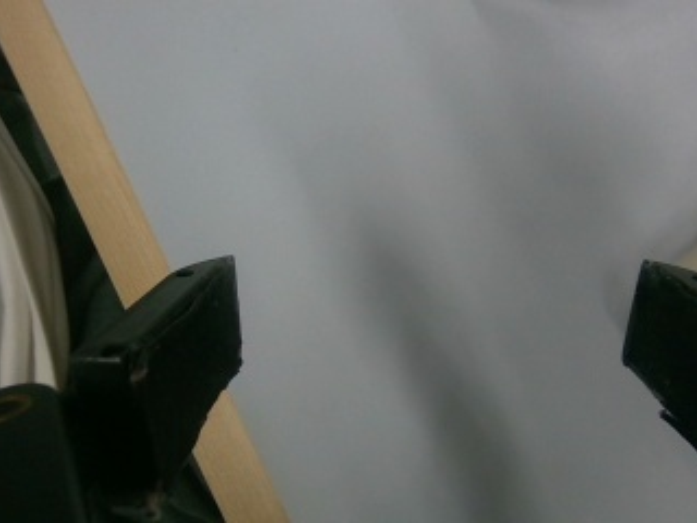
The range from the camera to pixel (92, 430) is 2.5 in.
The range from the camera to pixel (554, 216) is 6.6 in.
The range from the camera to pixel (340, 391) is 6.9 in.
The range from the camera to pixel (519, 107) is 6.7 in.
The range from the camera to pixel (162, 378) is 2.6 in.
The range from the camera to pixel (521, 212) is 6.7 in.
